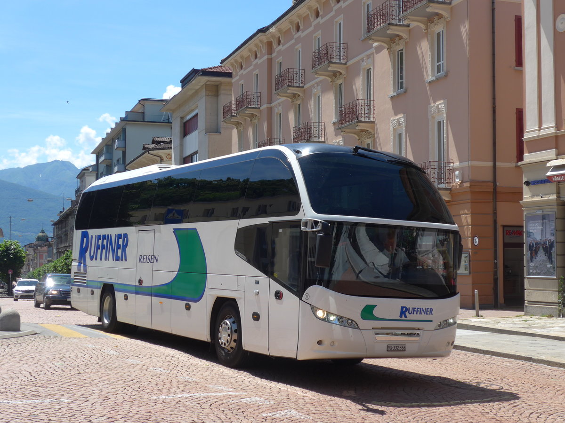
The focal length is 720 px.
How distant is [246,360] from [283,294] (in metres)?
1.59

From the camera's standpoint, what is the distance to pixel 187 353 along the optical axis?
507 inches

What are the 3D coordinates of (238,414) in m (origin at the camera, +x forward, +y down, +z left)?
(7.30, 2.06, 0.44)

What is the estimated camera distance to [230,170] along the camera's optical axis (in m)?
11.9

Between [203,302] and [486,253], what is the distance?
54.2 ft

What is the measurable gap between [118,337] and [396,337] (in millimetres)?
7687

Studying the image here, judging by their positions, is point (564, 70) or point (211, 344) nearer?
point (211, 344)

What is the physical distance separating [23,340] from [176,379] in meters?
5.52

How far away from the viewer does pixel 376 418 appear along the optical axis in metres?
7.46

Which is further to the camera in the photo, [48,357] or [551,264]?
[551,264]

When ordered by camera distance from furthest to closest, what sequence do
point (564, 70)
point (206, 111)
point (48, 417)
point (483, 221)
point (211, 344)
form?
1. point (206, 111)
2. point (483, 221)
3. point (564, 70)
4. point (211, 344)
5. point (48, 417)

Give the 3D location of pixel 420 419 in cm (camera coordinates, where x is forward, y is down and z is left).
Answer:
(748, 216, -143)

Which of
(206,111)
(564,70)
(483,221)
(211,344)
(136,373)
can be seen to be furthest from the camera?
(206,111)

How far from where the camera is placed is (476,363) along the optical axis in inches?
504

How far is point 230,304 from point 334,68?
24.6m

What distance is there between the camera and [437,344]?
986 centimetres

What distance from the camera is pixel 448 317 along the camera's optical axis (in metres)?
9.99

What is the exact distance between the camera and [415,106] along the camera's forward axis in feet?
94.1

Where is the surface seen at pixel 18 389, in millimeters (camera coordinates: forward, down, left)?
(8500, 2103, 3106)

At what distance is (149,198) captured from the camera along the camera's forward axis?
14.8 metres

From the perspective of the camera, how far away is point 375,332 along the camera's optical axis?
936 cm

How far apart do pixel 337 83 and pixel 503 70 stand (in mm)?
10633
